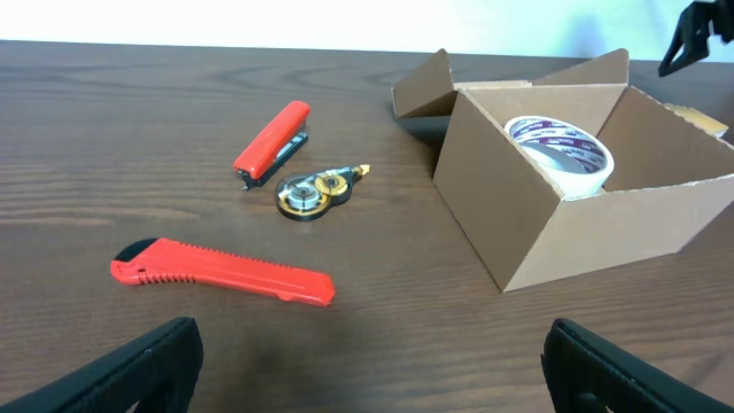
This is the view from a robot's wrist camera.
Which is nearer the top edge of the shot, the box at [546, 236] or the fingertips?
The box at [546, 236]
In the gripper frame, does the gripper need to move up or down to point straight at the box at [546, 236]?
Down
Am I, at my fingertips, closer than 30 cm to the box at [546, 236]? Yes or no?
Yes
